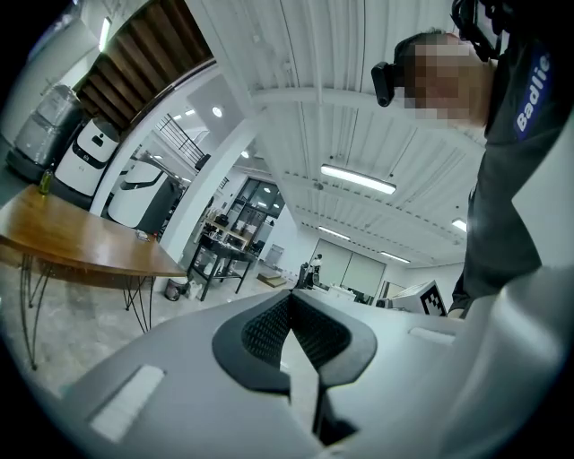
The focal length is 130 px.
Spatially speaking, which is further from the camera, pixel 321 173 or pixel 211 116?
pixel 211 116

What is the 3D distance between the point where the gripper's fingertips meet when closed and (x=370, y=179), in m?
2.077

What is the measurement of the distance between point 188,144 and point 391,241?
9.436m

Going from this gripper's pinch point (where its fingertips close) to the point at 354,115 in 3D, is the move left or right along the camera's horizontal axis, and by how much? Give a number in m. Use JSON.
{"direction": "right", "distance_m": 0.766}

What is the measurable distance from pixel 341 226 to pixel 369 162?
9.174ft

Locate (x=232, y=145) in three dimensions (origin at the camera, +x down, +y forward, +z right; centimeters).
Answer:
(-103.5, 152.2, -74.2)

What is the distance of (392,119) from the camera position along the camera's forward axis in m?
1.073

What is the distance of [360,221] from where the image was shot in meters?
3.695

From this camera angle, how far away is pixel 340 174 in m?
1.909

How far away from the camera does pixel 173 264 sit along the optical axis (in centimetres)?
69.2

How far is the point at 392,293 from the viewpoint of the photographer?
173.94 inches

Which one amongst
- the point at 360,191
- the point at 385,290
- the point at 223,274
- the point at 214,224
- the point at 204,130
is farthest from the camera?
the point at 204,130

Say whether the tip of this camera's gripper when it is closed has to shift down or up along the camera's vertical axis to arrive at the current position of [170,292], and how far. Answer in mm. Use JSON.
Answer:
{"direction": "down", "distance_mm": 736}

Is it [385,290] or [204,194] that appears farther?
[385,290]

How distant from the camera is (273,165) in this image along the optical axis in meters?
2.591

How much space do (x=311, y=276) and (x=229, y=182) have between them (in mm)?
6679

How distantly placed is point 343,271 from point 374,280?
140.9cm

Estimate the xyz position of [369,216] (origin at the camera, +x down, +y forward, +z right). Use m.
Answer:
(-0.239, 3.216, 2.065)

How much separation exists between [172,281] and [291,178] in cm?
292.7

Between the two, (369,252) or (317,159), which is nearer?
(317,159)

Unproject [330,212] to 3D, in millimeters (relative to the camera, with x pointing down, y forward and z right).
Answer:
(-418, 4008, 1222)

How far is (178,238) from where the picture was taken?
1.304 m

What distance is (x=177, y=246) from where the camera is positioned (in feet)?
4.272

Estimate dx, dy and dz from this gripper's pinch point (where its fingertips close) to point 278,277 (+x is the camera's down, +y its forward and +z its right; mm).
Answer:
(2038, 5128, -483)

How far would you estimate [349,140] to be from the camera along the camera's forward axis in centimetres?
163.8

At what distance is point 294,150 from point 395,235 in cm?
358.4

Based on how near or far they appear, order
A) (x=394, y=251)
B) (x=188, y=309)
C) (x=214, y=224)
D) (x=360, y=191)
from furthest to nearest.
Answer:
(x=394, y=251)
(x=214, y=224)
(x=360, y=191)
(x=188, y=309)
